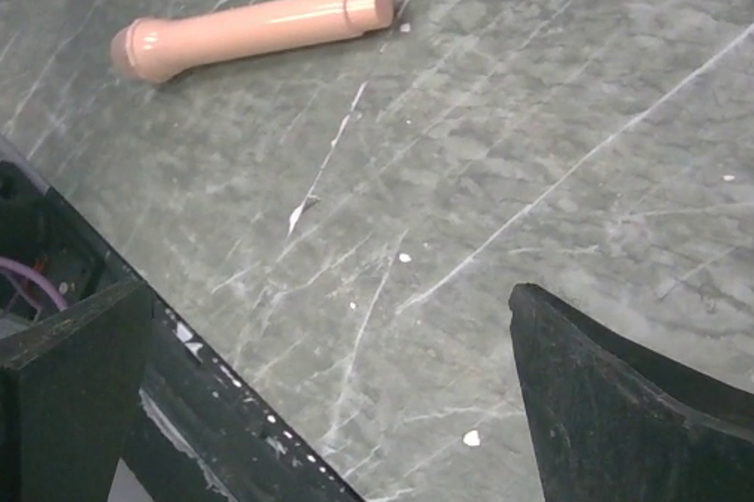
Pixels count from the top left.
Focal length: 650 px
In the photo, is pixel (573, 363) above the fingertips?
No.
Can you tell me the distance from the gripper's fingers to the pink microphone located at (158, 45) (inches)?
Roughly 14.8 inches.
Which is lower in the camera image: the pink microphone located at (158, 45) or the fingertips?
The fingertips.
